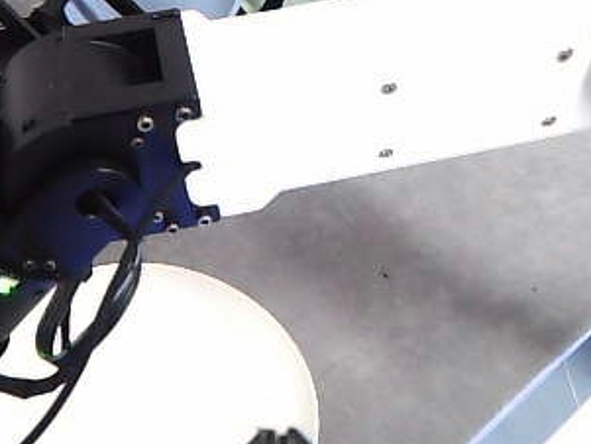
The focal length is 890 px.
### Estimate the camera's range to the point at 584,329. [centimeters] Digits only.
67.7

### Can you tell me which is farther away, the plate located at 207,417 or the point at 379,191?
point at 379,191

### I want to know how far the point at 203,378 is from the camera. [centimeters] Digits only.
54.6

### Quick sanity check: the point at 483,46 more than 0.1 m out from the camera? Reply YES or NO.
YES.

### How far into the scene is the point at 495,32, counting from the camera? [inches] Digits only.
12.3

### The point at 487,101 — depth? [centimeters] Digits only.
32.9

